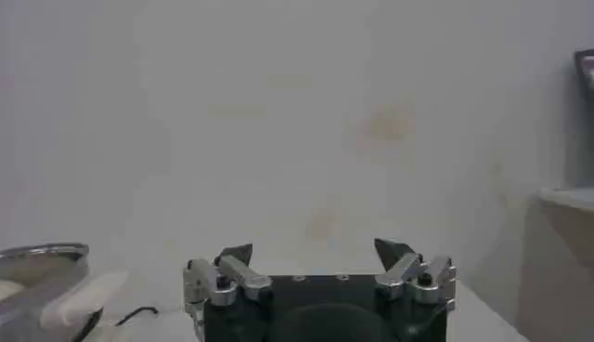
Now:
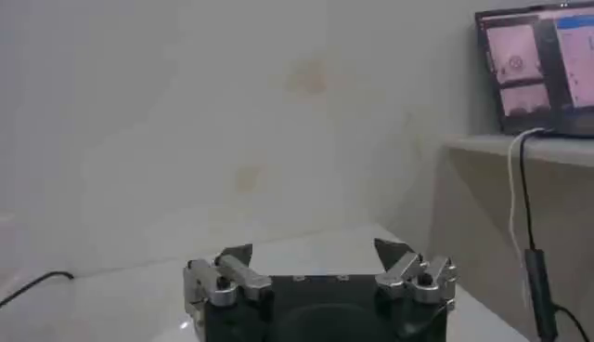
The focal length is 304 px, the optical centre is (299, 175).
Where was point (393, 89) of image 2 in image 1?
[476, 137]
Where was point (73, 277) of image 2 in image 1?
[157, 312]
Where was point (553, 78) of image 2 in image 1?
out of view
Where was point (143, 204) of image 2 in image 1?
[221, 247]
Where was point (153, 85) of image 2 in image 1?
[237, 136]
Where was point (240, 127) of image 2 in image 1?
[316, 176]
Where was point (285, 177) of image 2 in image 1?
[358, 227]
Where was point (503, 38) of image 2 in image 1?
out of view
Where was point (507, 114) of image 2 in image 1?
out of view
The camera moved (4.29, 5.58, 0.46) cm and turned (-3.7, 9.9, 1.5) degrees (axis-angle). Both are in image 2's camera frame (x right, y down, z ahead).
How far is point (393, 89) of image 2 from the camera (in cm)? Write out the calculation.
Match in image 1: (476, 137)
Lens distortion: small
With the camera's turn undone = (476, 137) rotated by (3.7, -9.9, -1.5) degrees = (412, 117)
Disparity in y = 117 - 89 = 28 px
Pixels from centre = 117 - 175 = -58 px
Depth = (focal length · move down - pixels from centre · move ahead) / disparity = (304 · 5.58 - (-58) · 0.46) / 28 = (1696.32 - (-26.68)) / 28 = 1723 / 28 = 61.5 cm
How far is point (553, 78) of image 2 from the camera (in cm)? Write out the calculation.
Match in image 1: out of view, so can't triangulate
Estimated depth ≈ 61.6 cm
